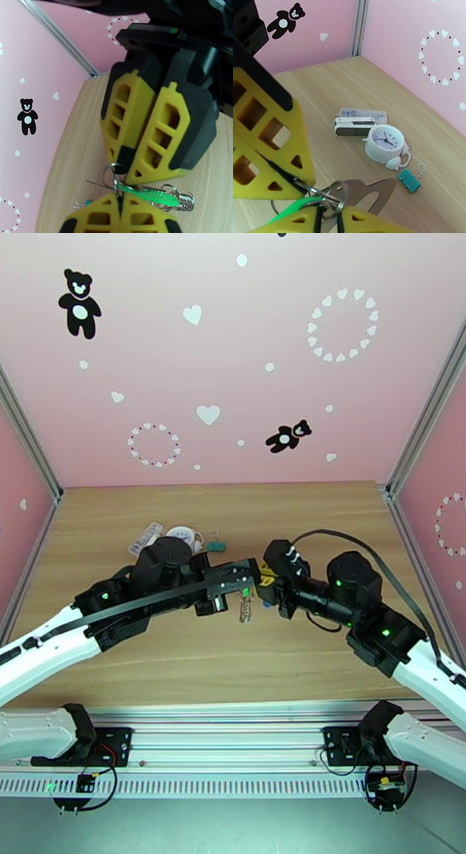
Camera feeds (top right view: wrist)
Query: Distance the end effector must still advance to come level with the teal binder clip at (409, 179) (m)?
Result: 0.247 meters
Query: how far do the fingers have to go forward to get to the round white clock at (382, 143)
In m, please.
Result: 0.335 meters
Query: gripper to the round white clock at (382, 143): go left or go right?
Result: right
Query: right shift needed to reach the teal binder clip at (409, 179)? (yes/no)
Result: yes
